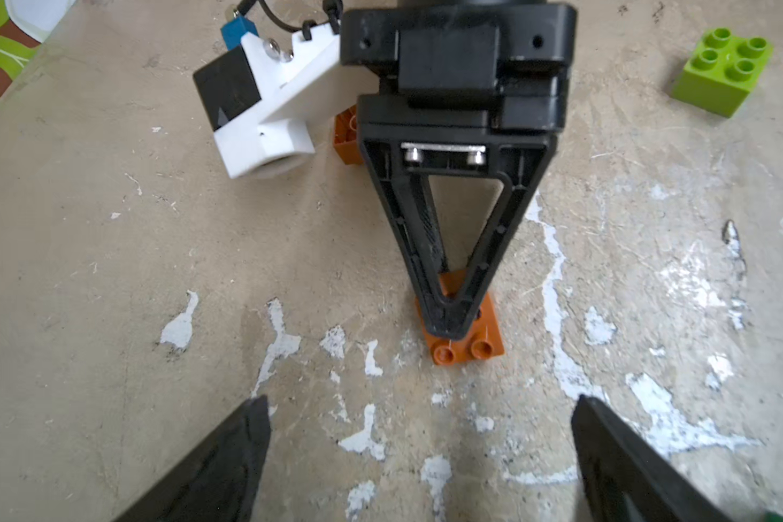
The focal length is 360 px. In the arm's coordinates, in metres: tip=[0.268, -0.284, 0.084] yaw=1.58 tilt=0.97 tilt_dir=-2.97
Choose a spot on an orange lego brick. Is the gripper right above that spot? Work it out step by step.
Orange lego brick: at (480, 345)
Where the gripper would land: (464, 418)
Error right in the picture ≈ 0.010 m
Error up in the picture ≈ 0.027 m
Picture right, in the arm's axes = (cos(yaw), sin(yaw)) = (cos(1.58), sin(1.58)) = (-0.009, 1.000)
Picture up, in the arm's axes = (-sin(yaw), cos(yaw)) = (-1.000, -0.009)
Move = error right * picture right + error up * picture up = 0.010 * (-0.009, 1.000) + 0.027 * (-1.000, -0.009) = (-0.027, 0.010) m
Target = tip + move = (0.268, -0.284) + (-0.027, 0.010) = (0.241, -0.274) m
Distance to move = sqrt((-0.027)^2 + 0.010^2) = 0.029 m
Lined up (within 0.02 m)? 0.029 >= 0.02, so no
